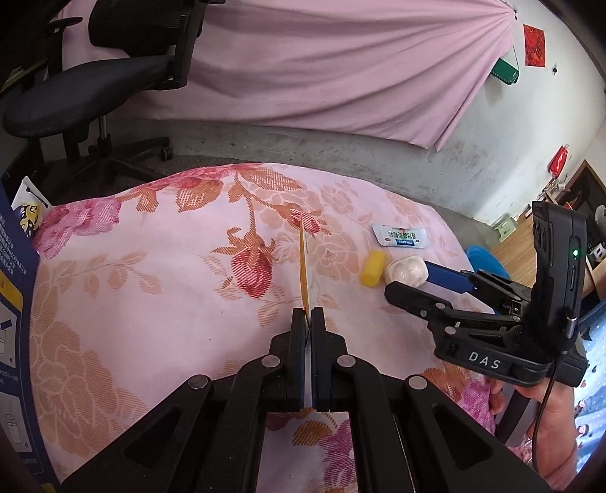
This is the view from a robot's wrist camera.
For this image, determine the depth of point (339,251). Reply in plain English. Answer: About 177 mm.
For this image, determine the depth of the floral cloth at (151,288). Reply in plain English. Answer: About 95 mm.
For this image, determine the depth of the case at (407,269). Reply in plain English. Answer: About 175 mm.
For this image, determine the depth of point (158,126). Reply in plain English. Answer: About 723 mm.
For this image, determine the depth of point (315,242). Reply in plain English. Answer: About 172 mm.
